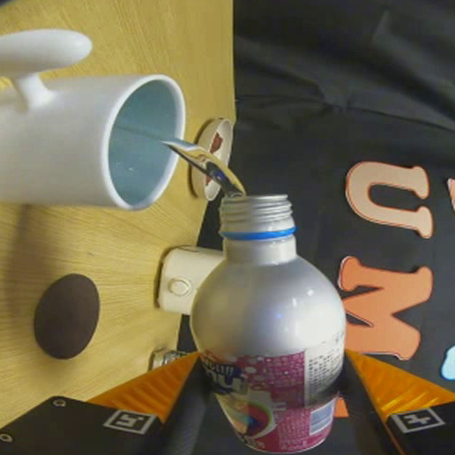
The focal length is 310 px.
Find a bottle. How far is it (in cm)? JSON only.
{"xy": [268, 311], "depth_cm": 10.1}
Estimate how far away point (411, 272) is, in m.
0.827
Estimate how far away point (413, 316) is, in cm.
80.1
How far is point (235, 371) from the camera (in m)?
0.106
